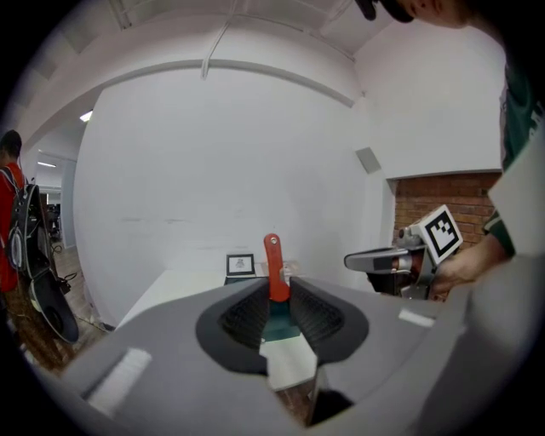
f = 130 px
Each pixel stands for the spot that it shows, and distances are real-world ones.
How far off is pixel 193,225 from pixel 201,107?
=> They're about 67.6 centimetres apart.
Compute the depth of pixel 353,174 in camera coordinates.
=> Looks like 88.6 centimetres.
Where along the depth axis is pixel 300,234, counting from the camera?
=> I'd say 78.2 centimetres.
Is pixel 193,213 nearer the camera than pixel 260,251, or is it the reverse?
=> Pixel 193,213 is the nearer one.
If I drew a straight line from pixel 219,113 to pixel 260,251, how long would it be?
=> approx 83.4 centimetres
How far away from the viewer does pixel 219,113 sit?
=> I'd say 58.5 centimetres.
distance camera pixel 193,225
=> Roughly 60.3 centimetres.
